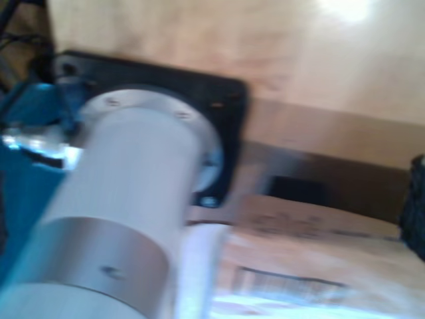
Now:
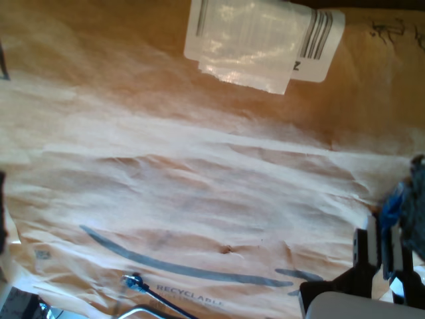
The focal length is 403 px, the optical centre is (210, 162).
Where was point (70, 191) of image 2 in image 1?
out of view
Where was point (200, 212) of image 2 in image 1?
out of view
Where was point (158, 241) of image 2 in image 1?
out of view
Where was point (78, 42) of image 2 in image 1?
[412, 295]
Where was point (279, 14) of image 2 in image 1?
out of view
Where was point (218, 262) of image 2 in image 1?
out of view
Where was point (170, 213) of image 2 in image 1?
out of view
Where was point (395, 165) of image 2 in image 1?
out of view
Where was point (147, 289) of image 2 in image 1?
out of view
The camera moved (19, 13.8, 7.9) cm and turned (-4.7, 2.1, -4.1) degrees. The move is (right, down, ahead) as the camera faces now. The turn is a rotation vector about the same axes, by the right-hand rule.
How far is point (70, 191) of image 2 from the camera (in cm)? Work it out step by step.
Same point in image 1: out of view, so can't triangulate
Estimated depth ≈ 38.1 cm
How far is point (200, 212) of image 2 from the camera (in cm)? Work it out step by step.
Same point in image 1: out of view, so can't triangulate
Estimated depth ≈ 37.5 cm
